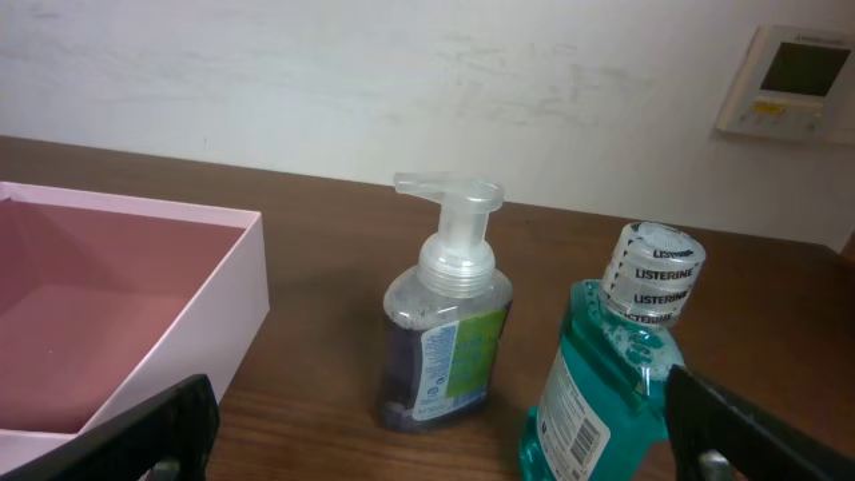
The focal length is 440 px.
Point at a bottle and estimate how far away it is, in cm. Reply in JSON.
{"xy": [446, 299], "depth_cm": 23.2}
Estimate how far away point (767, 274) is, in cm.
52.8
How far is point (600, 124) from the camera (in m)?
0.567
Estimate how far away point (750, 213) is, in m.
0.615
